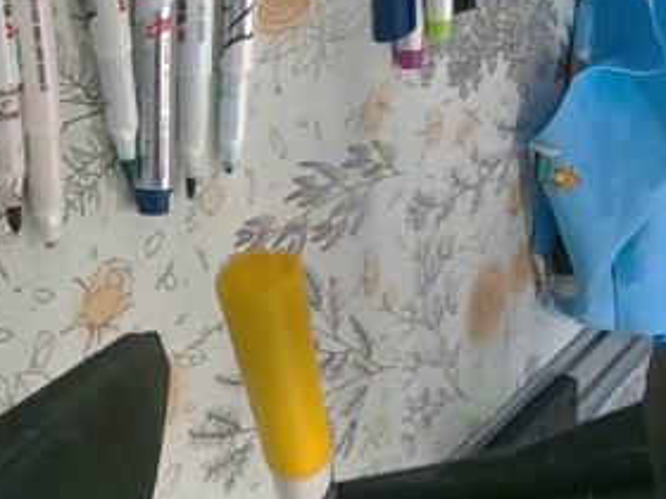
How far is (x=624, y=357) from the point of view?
0.662 m

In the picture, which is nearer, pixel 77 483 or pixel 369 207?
pixel 77 483

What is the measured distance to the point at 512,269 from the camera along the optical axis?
1.654 feet

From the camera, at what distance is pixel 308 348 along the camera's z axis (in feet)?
0.491

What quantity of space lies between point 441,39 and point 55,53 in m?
0.182

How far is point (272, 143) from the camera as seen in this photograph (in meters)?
0.335

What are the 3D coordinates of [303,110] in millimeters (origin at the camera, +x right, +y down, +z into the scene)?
(-9, -47, 347)

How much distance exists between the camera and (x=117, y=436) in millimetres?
127

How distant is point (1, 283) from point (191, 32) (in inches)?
3.34

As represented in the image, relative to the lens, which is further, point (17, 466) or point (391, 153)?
point (391, 153)

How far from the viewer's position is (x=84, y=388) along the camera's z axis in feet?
0.393

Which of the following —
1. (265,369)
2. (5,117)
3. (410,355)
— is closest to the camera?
(265,369)

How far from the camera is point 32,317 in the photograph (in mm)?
269

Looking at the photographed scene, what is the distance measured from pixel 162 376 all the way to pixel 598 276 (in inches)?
15.91

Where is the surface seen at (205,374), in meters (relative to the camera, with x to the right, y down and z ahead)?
(-0.039, 0.039, 0.328)

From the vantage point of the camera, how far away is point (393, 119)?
39.4cm

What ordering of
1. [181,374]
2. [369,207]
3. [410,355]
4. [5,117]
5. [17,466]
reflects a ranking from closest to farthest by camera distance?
[17,466] → [5,117] → [181,374] → [369,207] → [410,355]

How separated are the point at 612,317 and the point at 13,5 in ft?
1.346

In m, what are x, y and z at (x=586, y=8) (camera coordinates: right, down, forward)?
(0.131, -0.125, 0.515)

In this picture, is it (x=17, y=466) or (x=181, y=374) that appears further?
(x=181, y=374)

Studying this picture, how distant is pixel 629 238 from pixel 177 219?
32.3 centimetres

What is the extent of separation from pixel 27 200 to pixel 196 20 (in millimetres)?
68

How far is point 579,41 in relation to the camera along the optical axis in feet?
1.696
